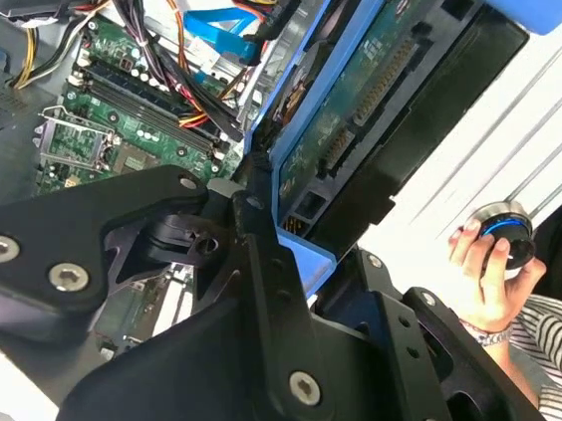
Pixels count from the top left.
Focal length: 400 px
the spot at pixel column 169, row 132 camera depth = 397 millimeters
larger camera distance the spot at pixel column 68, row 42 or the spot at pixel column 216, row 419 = The spot at pixel column 68, row 42
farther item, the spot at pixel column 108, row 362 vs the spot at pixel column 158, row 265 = The spot at pixel column 158, row 265
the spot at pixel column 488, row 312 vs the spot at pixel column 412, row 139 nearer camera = The spot at pixel column 412, row 139
